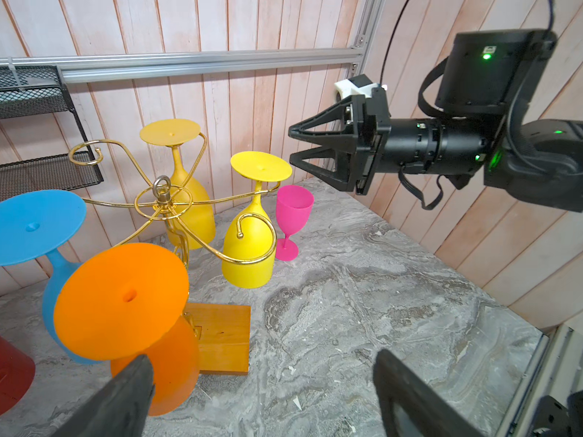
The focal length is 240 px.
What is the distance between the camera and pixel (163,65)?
43.3 centimeters
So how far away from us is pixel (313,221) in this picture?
76.3 centimeters
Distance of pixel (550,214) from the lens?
61.2 centimeters
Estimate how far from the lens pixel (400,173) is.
29.3 centimeters
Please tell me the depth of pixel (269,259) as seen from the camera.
34.8 centimeters
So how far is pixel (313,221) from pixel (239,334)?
40.0 centimeters
